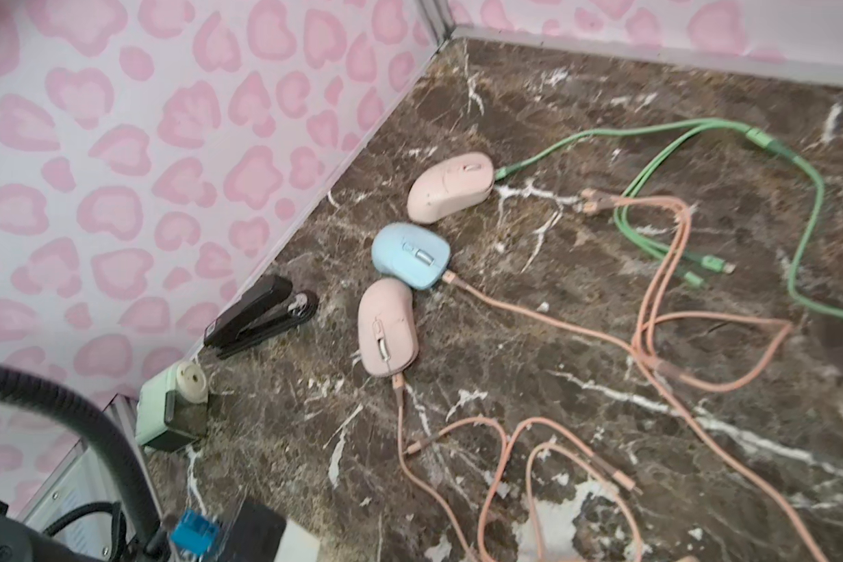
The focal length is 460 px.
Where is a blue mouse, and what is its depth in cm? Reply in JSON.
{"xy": [412, 255], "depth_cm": 49.1}
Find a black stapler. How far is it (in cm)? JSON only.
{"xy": [238, 330], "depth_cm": 56.9}
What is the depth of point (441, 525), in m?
0.378
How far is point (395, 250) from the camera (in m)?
0.503
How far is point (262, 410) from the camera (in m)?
0.528
